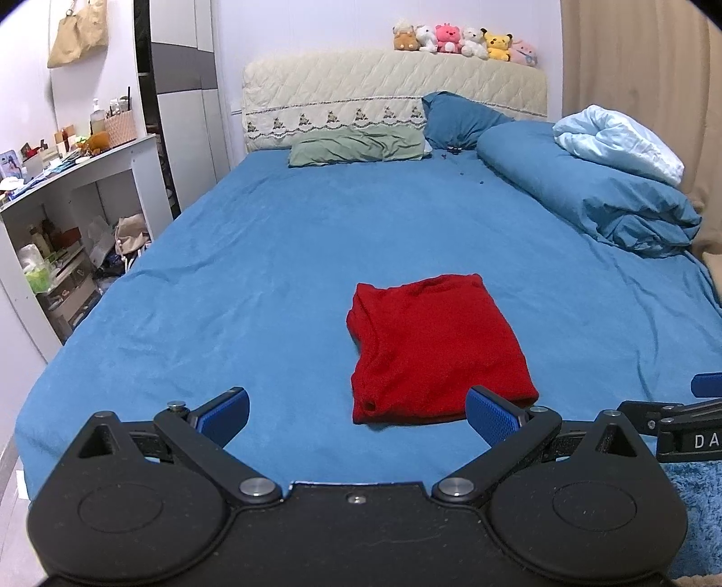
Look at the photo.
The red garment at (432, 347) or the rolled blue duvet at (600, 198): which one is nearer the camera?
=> red garment
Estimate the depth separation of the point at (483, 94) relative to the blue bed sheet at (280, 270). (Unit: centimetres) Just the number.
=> 84.9
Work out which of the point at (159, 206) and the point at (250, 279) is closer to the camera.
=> point at (250, 279)
